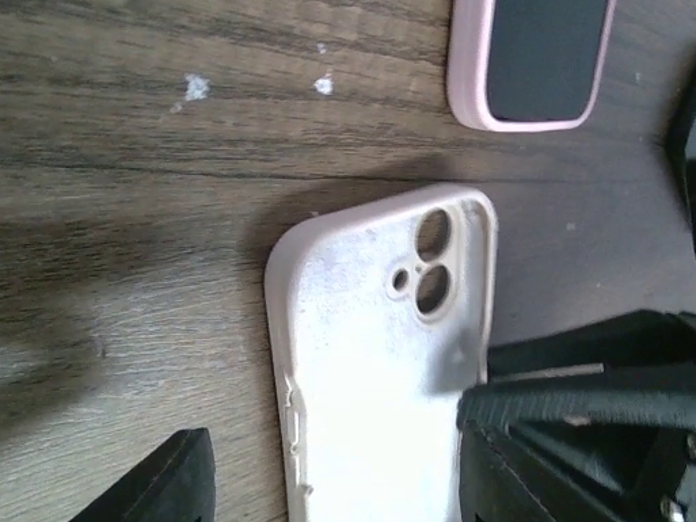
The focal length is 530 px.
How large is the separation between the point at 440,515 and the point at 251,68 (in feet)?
0.594

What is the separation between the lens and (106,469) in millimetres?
109

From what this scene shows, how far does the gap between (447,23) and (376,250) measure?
0.066m

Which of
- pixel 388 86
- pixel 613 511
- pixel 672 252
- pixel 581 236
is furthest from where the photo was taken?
pixel 672 252

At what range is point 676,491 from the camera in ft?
0.500

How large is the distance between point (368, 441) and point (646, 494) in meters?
0.085

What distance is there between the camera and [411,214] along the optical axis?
0.144 metres

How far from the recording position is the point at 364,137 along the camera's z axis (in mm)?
137

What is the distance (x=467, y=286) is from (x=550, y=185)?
69mm

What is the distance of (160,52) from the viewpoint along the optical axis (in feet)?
0.313

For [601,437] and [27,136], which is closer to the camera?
[27,136]

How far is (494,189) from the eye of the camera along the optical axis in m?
0.187

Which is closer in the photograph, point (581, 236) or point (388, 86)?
point (388, 86)

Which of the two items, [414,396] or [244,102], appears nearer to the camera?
[244,102]

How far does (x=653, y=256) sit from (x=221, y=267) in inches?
12.31

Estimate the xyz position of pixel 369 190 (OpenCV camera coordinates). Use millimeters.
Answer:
(6, -19, 143)

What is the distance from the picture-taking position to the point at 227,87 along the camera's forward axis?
0.349ft

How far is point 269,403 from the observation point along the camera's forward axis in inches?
5.40

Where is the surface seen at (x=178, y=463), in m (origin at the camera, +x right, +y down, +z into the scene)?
(-0.025, 0.029, 0.076)

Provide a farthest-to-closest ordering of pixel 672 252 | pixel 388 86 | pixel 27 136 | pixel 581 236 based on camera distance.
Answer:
pixel 672 252, pixel 581 236, pixel 388 86, pixel 27 136

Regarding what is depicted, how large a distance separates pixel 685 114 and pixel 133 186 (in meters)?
0.308

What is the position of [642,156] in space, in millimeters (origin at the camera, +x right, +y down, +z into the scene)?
(154, -55, 281)

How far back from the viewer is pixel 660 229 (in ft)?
1.098
